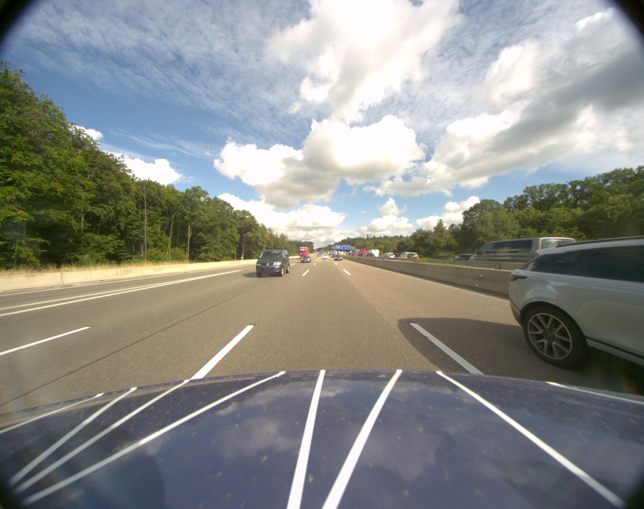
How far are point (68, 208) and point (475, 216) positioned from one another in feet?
339

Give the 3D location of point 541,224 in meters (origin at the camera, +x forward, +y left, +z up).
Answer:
(51.22, -49.47, 7.27)

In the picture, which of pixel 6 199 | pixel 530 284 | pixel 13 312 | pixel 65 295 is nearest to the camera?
pixel 530 284

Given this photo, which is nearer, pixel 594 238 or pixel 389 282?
pixel 389 282

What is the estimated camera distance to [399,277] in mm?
15068

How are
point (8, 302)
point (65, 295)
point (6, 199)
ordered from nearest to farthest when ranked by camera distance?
point (8, 302) → point (65, 295) → point (6, 199)

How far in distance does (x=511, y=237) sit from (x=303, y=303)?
51.0 metres

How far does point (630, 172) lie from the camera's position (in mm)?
58189

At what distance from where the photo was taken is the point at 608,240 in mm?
37065

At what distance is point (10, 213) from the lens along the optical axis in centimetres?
2503

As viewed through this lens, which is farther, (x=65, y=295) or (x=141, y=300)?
(x=65, y=295)

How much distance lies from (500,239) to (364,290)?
49.5 meters

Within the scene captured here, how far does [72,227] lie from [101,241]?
170 inches

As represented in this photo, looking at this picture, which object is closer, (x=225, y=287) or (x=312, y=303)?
(x=312, y=303)

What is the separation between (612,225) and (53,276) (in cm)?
6930

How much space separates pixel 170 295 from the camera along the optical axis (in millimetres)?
10034

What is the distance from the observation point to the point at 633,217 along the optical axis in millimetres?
34182

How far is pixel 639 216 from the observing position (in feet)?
115

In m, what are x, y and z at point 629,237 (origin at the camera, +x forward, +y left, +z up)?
(33.57, -45.52, 2.88)

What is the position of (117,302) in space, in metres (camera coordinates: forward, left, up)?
(8.70, 7.91, -1.75)

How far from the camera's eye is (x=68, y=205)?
35.6 m

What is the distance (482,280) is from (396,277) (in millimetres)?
11066

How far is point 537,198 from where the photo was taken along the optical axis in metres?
70.3
